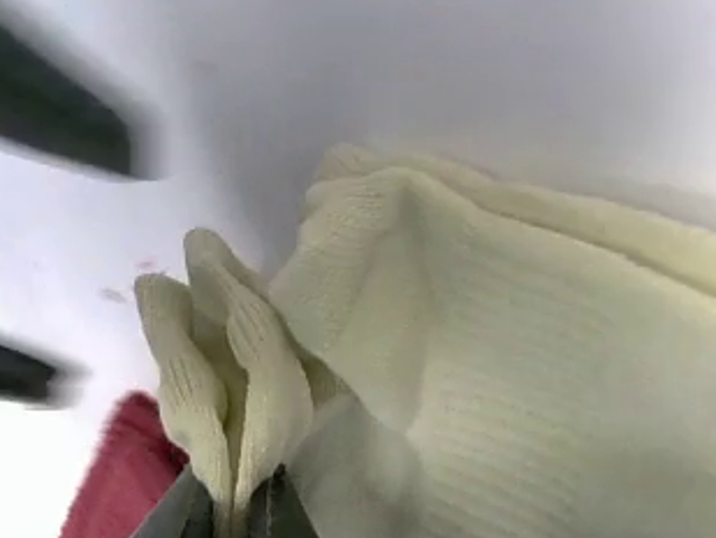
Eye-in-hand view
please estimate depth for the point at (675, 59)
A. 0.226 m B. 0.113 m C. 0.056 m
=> B
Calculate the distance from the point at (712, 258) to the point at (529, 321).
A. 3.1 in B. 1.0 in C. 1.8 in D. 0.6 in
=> B
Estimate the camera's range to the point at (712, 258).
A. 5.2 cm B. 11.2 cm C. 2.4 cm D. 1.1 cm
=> B
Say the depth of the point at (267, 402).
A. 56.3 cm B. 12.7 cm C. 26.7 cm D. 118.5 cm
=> B
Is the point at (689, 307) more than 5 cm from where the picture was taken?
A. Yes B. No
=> A
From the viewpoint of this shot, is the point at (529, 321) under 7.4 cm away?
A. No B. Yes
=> A
